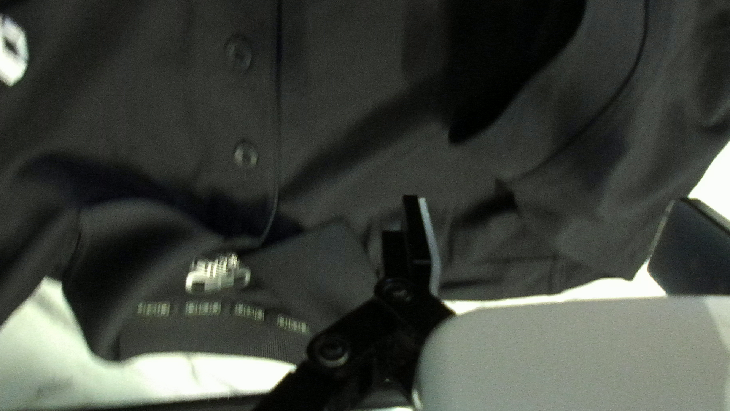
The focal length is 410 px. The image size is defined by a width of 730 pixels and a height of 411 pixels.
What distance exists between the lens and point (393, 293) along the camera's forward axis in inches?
3.97

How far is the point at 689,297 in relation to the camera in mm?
79

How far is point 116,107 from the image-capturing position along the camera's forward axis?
195mm

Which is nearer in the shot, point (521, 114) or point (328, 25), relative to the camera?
point (521, 114)

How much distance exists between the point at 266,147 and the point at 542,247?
16.7 cm

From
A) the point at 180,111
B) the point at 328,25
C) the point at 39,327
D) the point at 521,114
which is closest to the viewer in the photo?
the point at 521,114

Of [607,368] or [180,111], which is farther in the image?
[180,111]

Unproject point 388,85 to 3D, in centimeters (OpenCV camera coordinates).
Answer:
(1.1, -5.4, 18.8)

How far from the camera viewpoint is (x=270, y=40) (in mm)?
176

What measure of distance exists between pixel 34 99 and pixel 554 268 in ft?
0.927

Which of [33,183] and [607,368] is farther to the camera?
[33,183]

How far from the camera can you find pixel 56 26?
159 millimetres

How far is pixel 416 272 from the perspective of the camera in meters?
0.106

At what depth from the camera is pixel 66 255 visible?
0.241 metres

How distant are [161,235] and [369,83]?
0.134 metres

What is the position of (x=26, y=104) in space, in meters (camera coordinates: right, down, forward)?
(-0.146, -0.044, 0.179)

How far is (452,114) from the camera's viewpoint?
19.4 cm

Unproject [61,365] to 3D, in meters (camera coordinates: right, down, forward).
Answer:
(-0.235, 0.124, 0.316)

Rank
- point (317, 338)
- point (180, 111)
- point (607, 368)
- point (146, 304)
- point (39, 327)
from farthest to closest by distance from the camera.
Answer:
point (39, 327) > point (146, 304) > point (180, 111) > point (317, 338) > point (607, 368)

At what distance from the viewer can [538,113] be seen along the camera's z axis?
149 millimetres

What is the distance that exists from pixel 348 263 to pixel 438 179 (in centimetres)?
6.6

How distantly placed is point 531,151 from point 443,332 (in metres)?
0.108

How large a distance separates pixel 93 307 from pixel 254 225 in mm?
116
